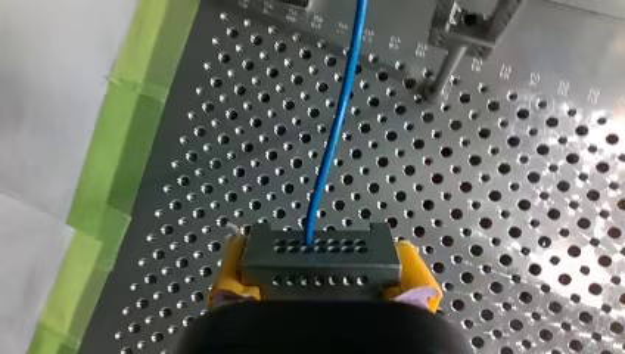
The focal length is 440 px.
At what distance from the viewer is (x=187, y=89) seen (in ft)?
1.14

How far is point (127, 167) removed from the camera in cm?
35.1

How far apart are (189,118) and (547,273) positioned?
28.2cm

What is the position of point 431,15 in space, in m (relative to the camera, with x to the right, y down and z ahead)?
(0.084, -0.125, 0.321)

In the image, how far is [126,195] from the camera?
35.0cm

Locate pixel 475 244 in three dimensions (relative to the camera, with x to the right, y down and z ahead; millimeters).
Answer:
(112, 38, 310)

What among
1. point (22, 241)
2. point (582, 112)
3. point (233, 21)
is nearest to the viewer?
point (582, 112)

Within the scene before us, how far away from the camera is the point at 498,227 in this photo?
30.8 centimetres

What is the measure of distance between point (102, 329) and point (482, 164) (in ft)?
1.03

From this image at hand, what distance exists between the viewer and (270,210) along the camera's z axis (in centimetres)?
33.2

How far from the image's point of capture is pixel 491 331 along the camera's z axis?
307 millimetres

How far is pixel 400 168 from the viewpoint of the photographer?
0.32m

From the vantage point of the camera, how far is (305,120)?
0.33 meters

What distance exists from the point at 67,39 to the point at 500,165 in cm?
35.3

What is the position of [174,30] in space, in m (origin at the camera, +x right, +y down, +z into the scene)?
(-0.110, -0.125, 0.349)

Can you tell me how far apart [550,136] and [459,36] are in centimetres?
14.8

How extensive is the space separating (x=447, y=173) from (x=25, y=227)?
1.105 feet

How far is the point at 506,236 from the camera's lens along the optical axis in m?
0.31

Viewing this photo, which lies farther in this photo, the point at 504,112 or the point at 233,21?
the point at 233,21

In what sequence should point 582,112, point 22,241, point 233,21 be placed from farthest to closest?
point 22,241 → point 233,21 → point 582,112

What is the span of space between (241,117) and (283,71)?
1.86 inches

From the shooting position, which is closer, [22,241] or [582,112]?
[582,112]

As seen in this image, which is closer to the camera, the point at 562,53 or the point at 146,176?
the point at 562,53
